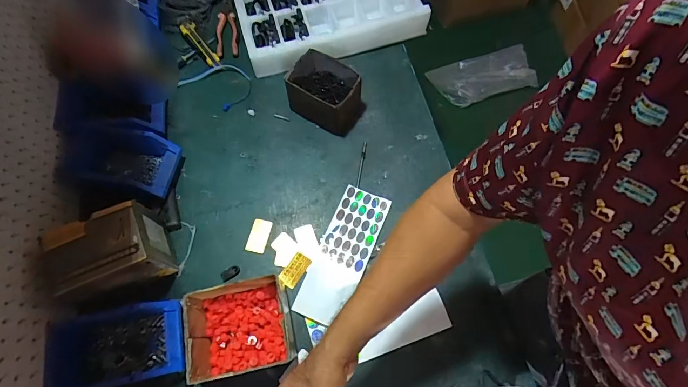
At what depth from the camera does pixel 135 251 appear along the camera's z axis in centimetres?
54.3

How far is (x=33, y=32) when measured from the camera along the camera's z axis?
2.112 ft

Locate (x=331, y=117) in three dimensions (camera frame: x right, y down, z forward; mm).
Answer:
(-27, -164, 758)

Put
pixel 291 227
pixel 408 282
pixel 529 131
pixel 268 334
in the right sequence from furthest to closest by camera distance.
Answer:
pixel 291 227
pixel 268 334
pixel 408 282
pixel 529 131

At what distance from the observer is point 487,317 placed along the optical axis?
61.7 cm

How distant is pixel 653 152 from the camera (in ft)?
0.625

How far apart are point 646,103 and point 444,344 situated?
524 mm

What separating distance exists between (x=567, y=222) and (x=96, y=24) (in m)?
0.864

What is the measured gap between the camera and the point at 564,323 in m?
0.414

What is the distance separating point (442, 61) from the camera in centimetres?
168.5

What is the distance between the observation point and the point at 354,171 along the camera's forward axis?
29.14 inches

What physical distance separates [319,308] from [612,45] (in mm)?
557

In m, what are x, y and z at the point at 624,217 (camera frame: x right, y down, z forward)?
(0.173, 0.014, 0.218)

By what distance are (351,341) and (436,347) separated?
0.261 metres

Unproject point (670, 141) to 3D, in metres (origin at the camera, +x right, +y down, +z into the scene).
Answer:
(0.168, -0.027, 0.182)

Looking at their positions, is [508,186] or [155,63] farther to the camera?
[155,63]

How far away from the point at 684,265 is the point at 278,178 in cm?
63.6

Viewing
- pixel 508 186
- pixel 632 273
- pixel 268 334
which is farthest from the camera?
pixel 268 334

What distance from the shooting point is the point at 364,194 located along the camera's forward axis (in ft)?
2.352

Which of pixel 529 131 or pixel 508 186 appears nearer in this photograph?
pixel 529 131

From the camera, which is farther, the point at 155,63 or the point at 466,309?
the point at 155,63

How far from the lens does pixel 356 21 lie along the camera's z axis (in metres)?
0.824

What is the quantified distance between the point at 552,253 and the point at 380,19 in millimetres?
708
